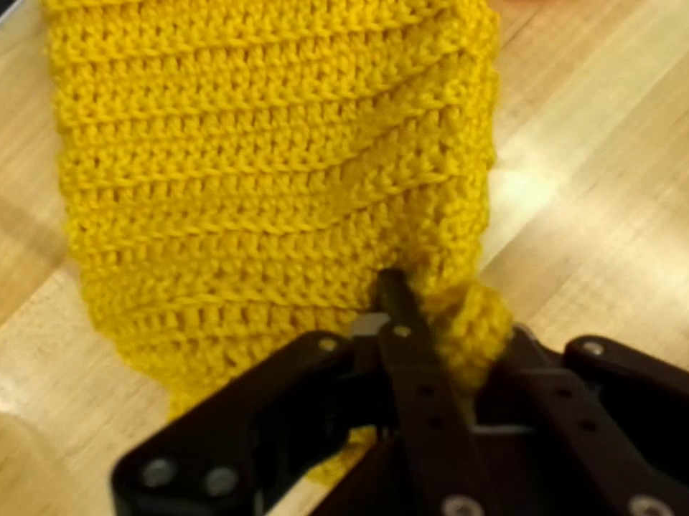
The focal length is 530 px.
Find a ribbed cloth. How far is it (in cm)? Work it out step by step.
Pixel: (258, 158)
Endpoints: (66, 210), (487, 190)
Size in the image = sqrt((487 - 66)**2 + (210 - 190)**2) = 421 px
Actual size ~ 14.8 cm
Depth = focal length * actual size / size in the image = 530 * 14.8 / 421 = 18.6 cm
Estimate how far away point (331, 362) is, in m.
0.115
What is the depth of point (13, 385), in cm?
21.2
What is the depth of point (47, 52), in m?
0.199
